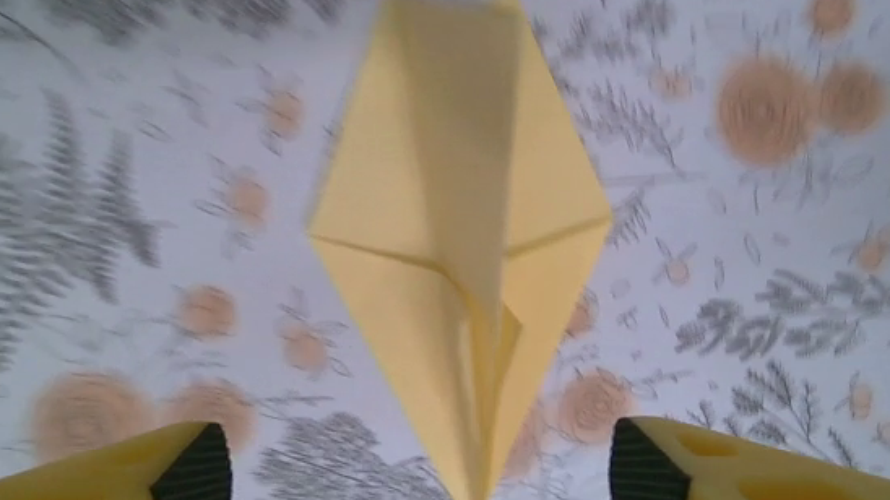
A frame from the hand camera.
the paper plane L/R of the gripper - right
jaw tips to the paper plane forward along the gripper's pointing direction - 5 inches
